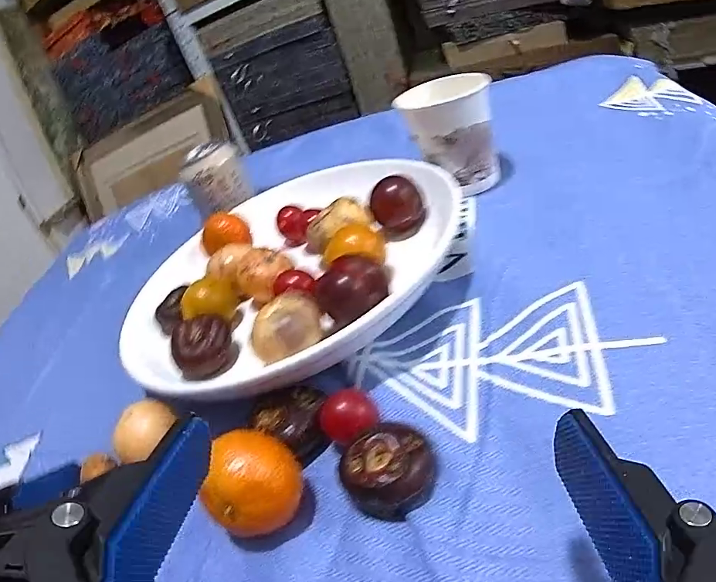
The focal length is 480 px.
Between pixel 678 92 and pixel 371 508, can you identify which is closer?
pixel 371 508

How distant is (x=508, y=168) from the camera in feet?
1.218

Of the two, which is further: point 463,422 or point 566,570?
point 463,422

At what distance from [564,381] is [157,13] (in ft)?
5.676

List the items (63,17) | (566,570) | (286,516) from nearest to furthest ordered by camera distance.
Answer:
(566,570), (286,516), (63,17)

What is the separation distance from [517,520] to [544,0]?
1.318 metres

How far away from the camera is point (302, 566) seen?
6.85 inches

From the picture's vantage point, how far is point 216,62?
1.315m

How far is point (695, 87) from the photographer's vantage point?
3.306ft

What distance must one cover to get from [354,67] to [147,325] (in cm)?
118.7

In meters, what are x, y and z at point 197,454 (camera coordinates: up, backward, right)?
(-0.040, -0.107, -0.040)

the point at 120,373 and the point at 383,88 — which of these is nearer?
the point at 120,373

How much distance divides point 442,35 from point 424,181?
3.627ft

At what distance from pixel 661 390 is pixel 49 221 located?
1772 millimetres

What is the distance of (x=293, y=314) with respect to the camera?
0.240 metres

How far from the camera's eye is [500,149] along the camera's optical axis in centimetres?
40.7

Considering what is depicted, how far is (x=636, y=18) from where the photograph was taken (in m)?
0.961

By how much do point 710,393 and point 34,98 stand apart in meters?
1.928

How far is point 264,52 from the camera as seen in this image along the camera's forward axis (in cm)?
128.4

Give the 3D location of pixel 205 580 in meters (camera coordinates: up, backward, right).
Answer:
(-0.132, -0.181, -0.072)

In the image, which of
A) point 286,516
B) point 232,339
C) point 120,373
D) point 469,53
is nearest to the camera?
point 286,516

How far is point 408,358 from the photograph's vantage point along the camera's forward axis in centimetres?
24.9

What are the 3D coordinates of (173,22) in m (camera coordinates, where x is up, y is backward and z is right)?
(0.826, -1.224, -0.583)
